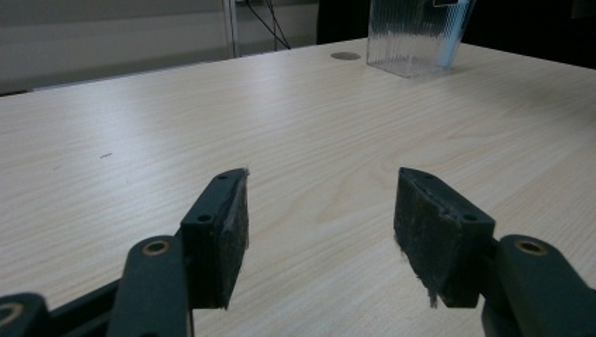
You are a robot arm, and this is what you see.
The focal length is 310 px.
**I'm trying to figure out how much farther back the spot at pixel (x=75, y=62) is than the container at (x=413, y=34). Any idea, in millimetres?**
936 millimetres

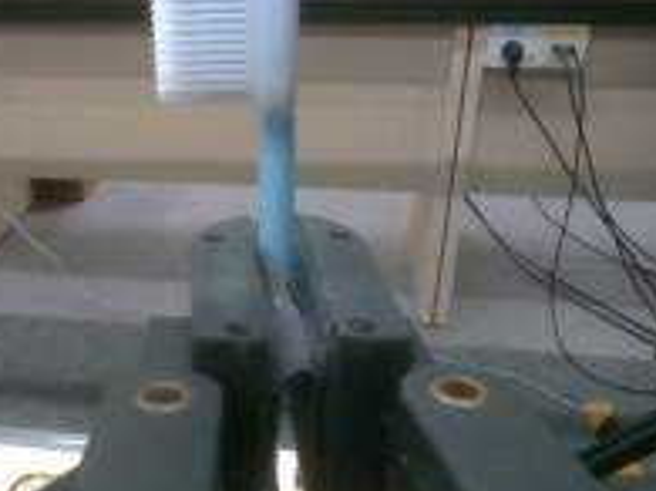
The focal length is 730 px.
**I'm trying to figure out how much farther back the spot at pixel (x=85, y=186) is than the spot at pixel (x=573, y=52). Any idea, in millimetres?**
861 millimetres

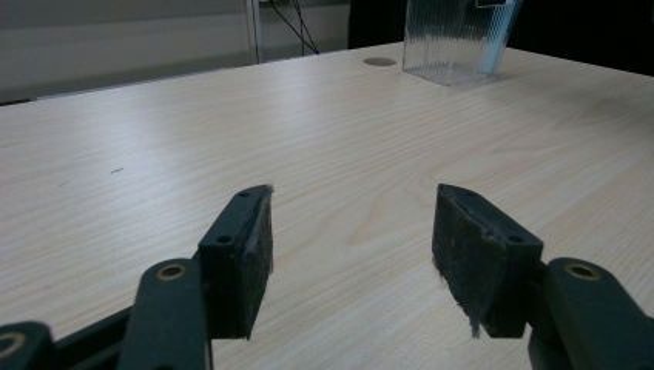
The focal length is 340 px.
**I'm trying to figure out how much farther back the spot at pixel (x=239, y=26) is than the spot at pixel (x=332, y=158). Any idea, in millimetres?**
1309 millimetres

